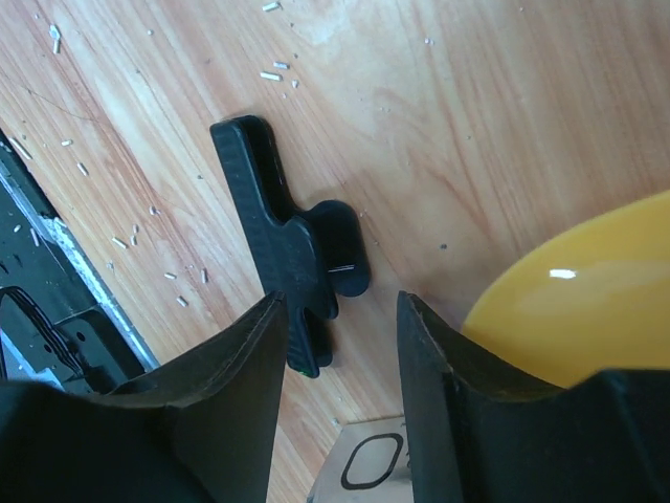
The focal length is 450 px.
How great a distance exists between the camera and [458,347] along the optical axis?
0.096 metres

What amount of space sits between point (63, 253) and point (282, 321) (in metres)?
0.159

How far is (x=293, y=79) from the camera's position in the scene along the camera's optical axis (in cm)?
14.0

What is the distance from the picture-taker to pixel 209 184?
0.567ft

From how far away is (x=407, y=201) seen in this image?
14.2 cm

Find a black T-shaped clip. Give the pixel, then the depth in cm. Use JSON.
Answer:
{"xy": [290, 241], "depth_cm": 15.1}

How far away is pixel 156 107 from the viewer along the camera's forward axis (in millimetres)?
167

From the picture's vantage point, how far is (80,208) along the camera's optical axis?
0.212m

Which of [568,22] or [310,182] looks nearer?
[568,22]

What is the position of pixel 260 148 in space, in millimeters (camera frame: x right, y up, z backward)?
(-25, 34, -149)

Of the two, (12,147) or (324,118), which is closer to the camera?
(324,118)

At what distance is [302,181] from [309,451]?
5.46 inches

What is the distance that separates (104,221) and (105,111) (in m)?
0.054

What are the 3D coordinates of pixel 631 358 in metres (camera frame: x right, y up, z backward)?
(0.082, -0.030, -0.123)

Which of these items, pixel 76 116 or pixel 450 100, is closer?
pixel 450 100

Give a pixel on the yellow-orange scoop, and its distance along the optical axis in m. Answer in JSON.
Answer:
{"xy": [655, 299], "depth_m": 0.115}

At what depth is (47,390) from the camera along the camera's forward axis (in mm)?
36

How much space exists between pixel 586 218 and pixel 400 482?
0.336 ft

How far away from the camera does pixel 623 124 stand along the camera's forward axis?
10.9cm
